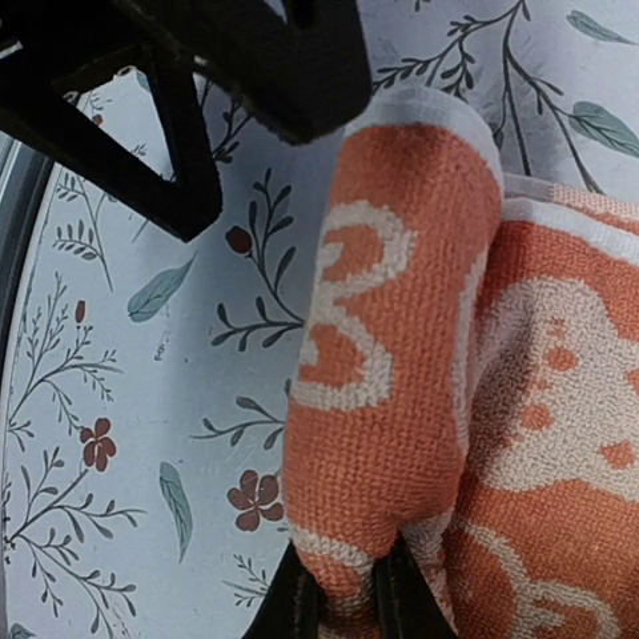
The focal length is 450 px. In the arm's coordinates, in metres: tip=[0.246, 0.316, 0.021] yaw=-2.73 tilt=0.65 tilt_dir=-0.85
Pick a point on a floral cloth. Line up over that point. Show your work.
Floral cloth: pixel (152, 352)
Spot straight below the gripper: (348, 548)
Offset right in the image: about -0.068 m
Offset up in the image: about 0.049 m
Image right, in the arm's axes = (cos(yaw), sin(yaw)) = (cos(-2.73), sin(-2.73)) = (-0.916, -0.400)
Image up, in the arm's axes = (-sin(yaw), cos(yaw)) = (0.400, -0.916)
Move = offset right * image right + offset up * image up = -0.068 * (-0.916, -0.400) + 0.049 * (0.400, -0.916) = (0.082, -0.018) m
Goal = tip + move = (0.246, 0.316) + (0.082, -0.018) = (0.328, 0.298) m
Distance to move = sqrt(0.082^2 + (-0.018)^2) = 0.084 m
Lined up already (within 0.02 m)? 0.084 >= 0.02, so no
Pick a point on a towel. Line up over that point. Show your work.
Towel: pixel (529, 396)
Spot straight below the gripper: (348, 548)
Offset right in the image: about 0.043 m
Offset up in the image: about 0.033 m
Image right, in the arm's axes = (cos(yaw), sin(yaw)) = (cos(-2.73), sin(-2.73)) = (-0.916, -0.400)
Image up, in the arm's axes = (-sin(yaw), cos(yaw)) = (0.400, -0.916)
Move = offset right * image right + offset up * image up = 0.043 * (-0.916, -0.400) + 0.033 * (0.400, -0.916) = (-0.026, -0.047) m
Goal = tip + move = (0.246, 0.316) + (-0.026, -0.047) = (0.220, 0.269) m
Distance to move = sqrt((-0.026)^2 + (-0.047)^2) = 0.054 m
Lined up already (within 0.02 m)? 0.054 >= 0.02, so no
